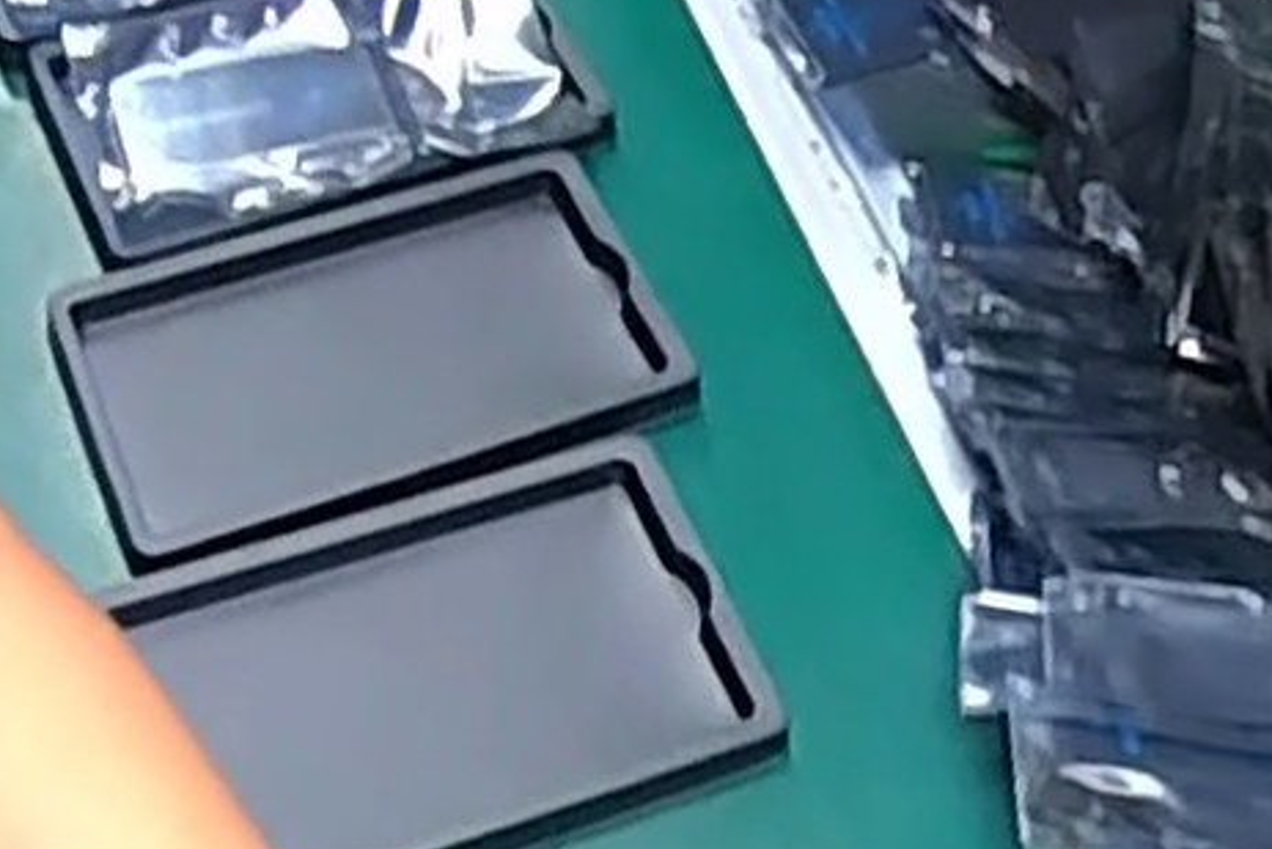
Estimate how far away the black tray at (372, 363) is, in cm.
57.2
